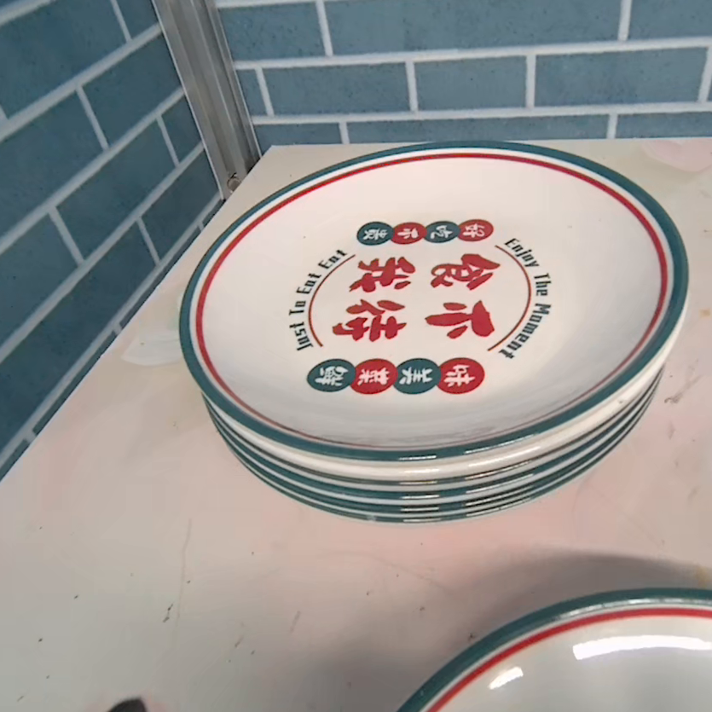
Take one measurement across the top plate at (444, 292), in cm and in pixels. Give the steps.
Physical size ≈ 19.5 cm
Edge pixels: (180, 325), (686, 277)
Apparent size = √((686 - 180)² + (325 - 277)²) = 508 px
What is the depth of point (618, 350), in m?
0.208
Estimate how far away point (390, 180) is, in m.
0.310
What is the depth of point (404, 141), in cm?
48.3
